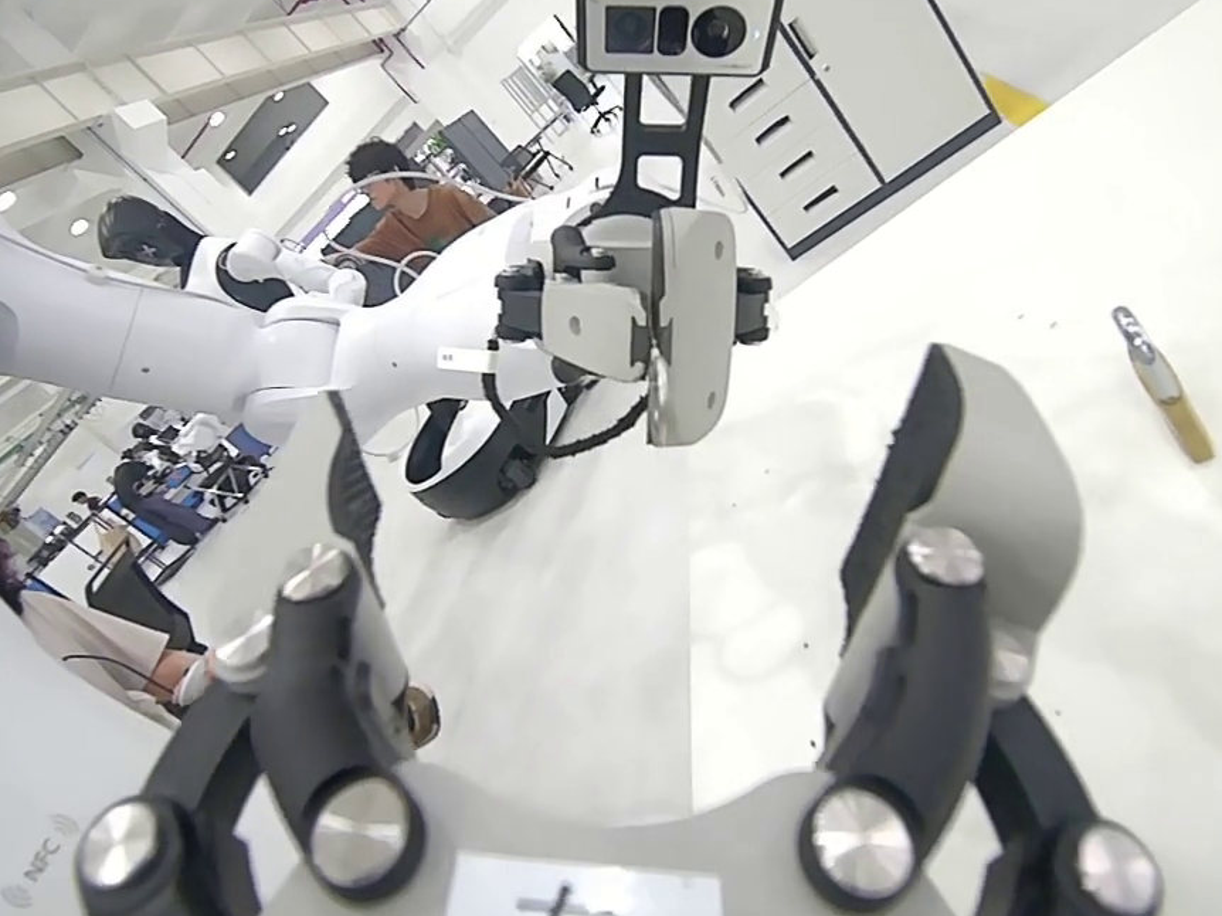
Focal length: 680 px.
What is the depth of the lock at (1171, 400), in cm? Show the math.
Physical span ≈ 6.9 cm
Opposite edges: (1116, 306), (1208, 463)
Span in the image = √((1208 - 1116)² + (463 - 306)²) = 182 px
Distance = focal length · physical span / span in the image = 680 · 6.9 / 182 = 25.8 cm
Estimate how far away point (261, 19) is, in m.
6.094
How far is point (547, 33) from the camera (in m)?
5.869
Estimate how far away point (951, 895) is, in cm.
21.3
